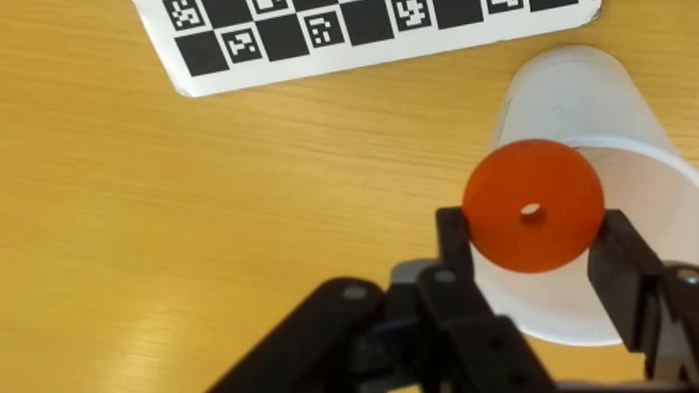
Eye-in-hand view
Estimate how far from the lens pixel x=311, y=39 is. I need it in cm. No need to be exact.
Its depth is about 27 cm.
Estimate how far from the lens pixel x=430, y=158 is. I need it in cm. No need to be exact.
Its depth is about 32 cm.
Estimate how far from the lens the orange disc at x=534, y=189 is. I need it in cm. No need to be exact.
Its depth is about 15 cm.
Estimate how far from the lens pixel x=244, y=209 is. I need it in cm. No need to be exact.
Its depth is about 37 cm.
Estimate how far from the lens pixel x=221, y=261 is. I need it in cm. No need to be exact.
Its depth is about 40 cm.
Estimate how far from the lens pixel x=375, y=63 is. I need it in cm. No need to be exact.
Its depth is about 27 cm.
